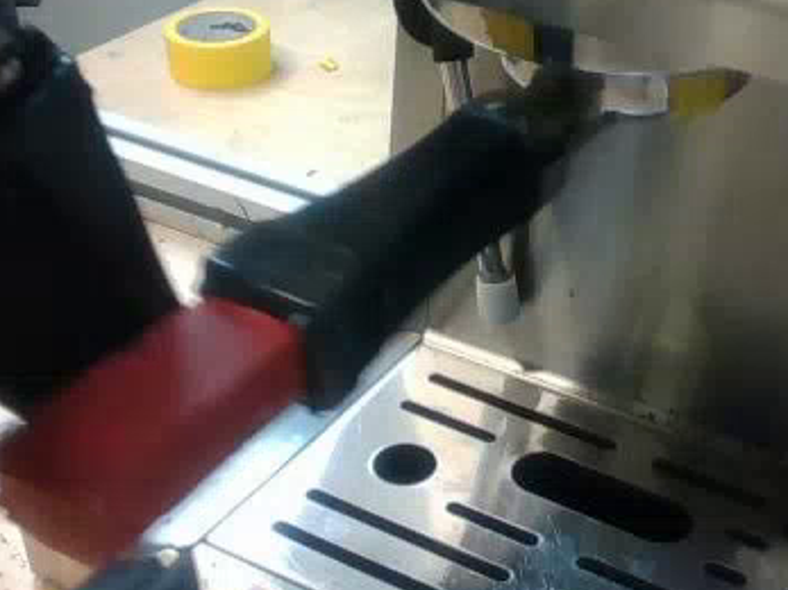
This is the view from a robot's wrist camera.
- the wooden table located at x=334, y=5 to the yellow tape roll located at x=216, y=44 straight line: 12.6 cm
- object width the yellow tape roll: 5.2 cm
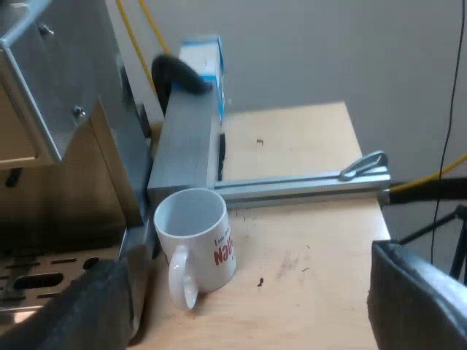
- the light wooden tabletop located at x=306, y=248 to the white mug located at x=195, y=237 straight line: 16.2 cm
- object width the white mug: 7.6 cm
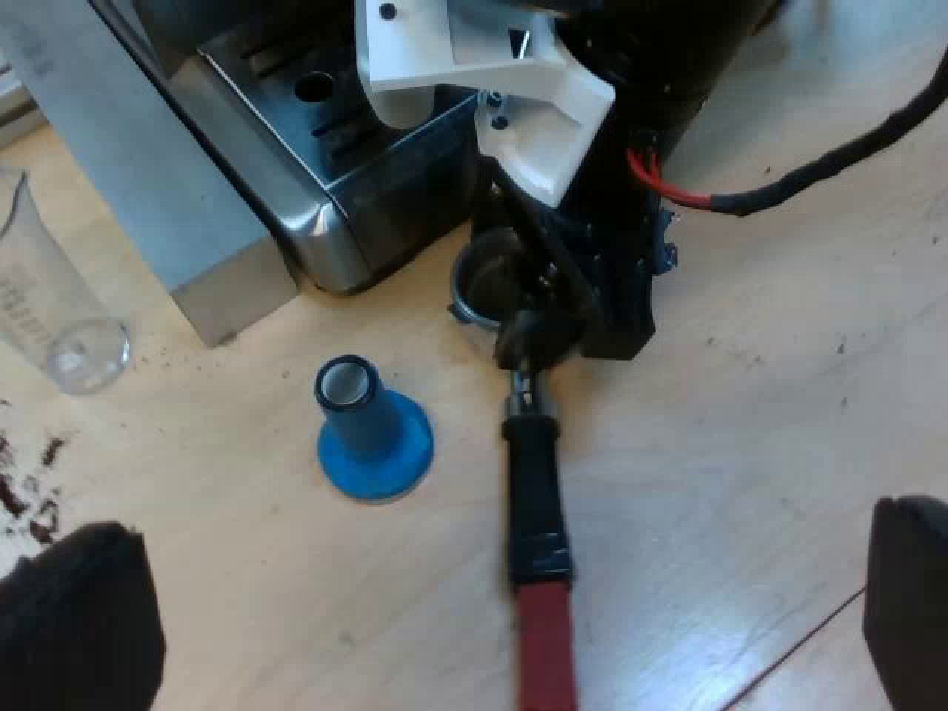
- the wooden tabletop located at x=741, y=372 to the blue tamper located at x=369, y=437 straight line: 17.1 cm
- object width the blue tamper: 4.6 cm
